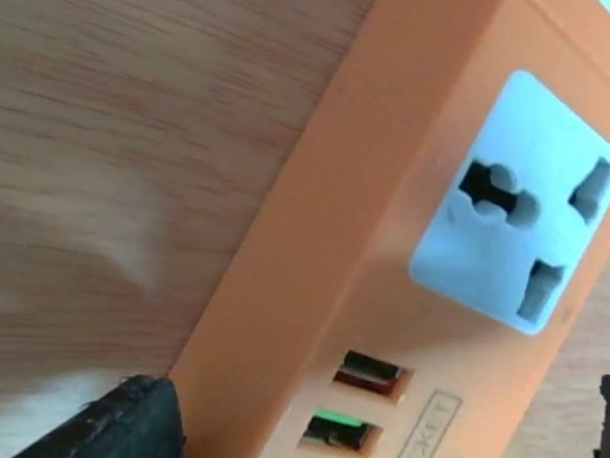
### depth of the spot at pixel (312, 235)
Use mm. A rough figure will do. Just the number.
96

### If I drew a straight line from the spot at pixel (213, 148) to the spot at pixel (312, 235), how long would it be? Use mm. A rough figure will do. Just the number.
24

### What's the distance from my viewpoint to the spot at pixel (213, 148)? Use mm. A rough figure will do. Just the number.
108

### What's the depth of the spot at pixel (215, 99) in this frame? Use mm. A rough figure will do. Just the number.
105

### depth from camera for the spot at pixel (111, 152)
Use mm. A rough figure will do. Just the number.
101

### So how far away from us is the spot at pixel (239, 160) in this picture? Use mm. A rough figure will do. Just the number.
110

